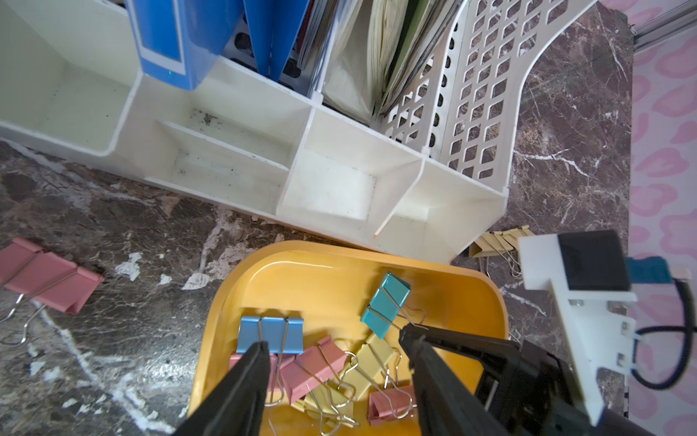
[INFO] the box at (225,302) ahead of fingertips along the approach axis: 0.05 metres
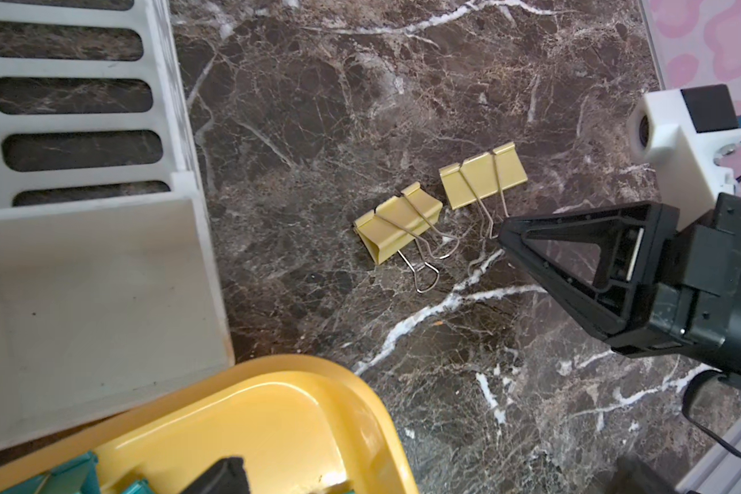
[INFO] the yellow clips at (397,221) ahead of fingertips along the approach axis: 0.15 metres
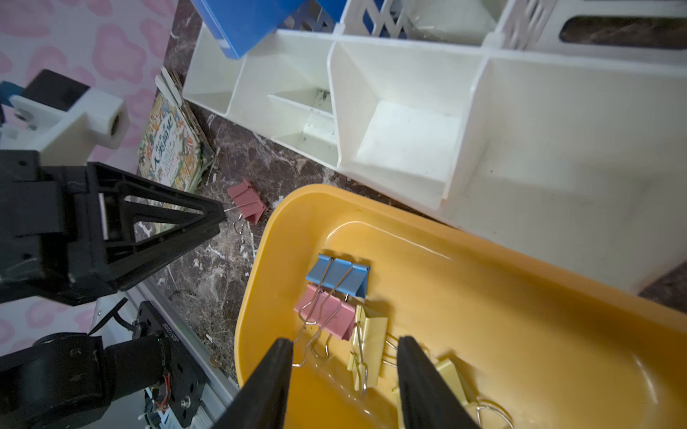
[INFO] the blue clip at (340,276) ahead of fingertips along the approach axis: 0.09 metres
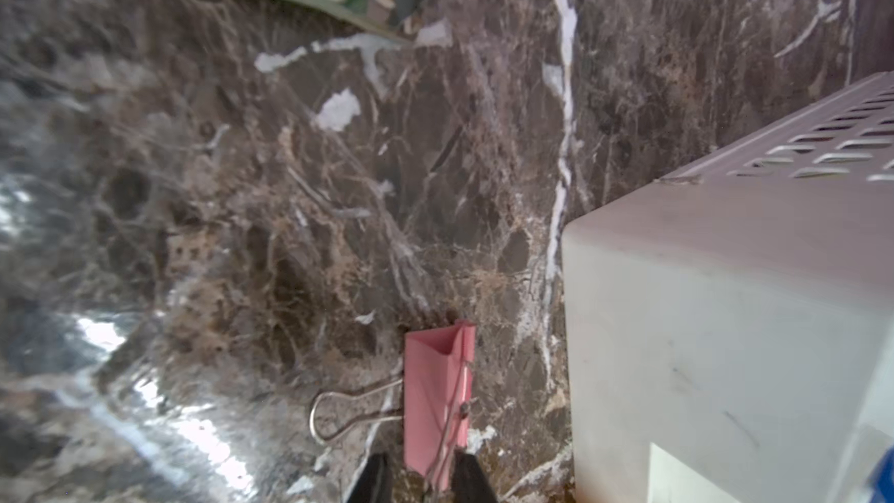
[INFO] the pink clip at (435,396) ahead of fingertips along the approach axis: 0.02 metres
